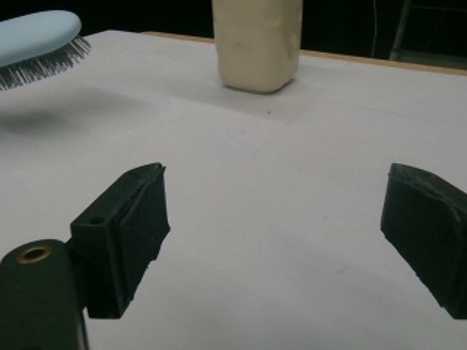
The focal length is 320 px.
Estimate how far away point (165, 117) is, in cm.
32.0
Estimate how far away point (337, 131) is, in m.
0.29
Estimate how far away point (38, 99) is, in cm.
36.7
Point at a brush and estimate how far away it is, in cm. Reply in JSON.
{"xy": [26, 47], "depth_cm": 25.5}
